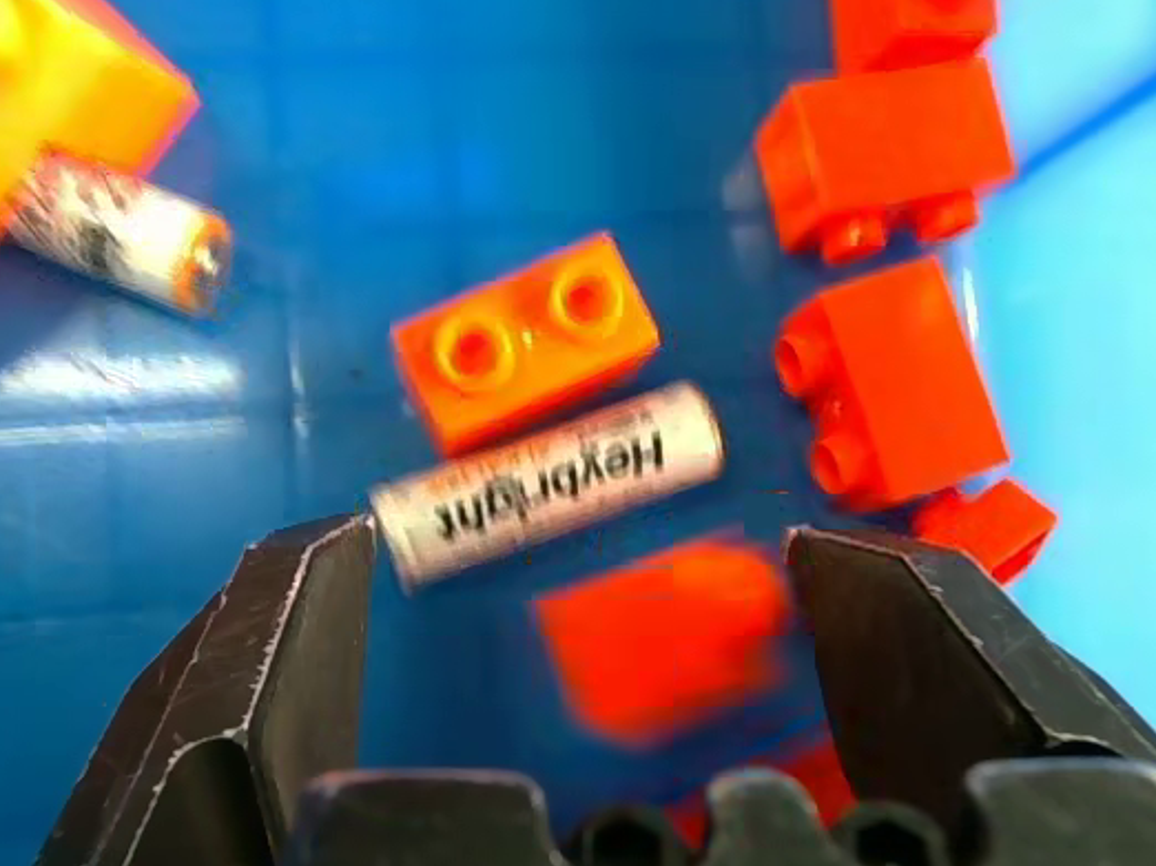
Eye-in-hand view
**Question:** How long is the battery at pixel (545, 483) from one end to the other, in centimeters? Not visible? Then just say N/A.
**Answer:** 4.7 centimetres

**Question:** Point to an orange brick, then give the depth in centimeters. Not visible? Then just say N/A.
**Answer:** (525, 339), 11.0 centimetres

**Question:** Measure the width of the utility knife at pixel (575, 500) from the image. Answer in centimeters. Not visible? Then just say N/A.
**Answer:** N/A

